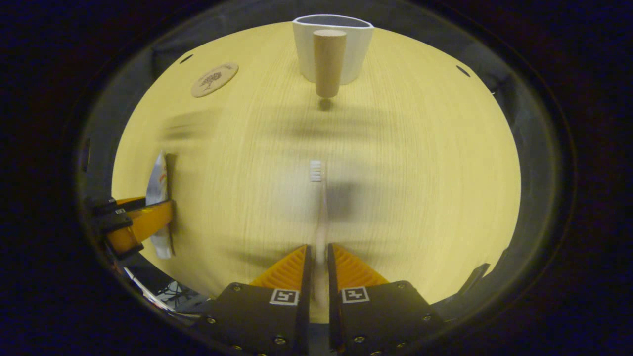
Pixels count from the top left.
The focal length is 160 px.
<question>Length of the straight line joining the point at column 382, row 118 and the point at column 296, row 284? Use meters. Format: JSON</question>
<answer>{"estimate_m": 0.196}</answer>
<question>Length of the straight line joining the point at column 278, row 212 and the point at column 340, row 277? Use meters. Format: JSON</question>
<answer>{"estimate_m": 0.092}</answer>
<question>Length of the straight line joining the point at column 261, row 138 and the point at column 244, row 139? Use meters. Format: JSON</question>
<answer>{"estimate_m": 0.022}</answer>
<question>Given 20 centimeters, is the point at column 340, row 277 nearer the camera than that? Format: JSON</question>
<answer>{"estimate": true}</answer>
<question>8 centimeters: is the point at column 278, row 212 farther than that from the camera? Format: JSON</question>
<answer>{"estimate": true}</answer>
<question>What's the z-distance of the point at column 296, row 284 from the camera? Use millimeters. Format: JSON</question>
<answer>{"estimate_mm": 79}</answer>
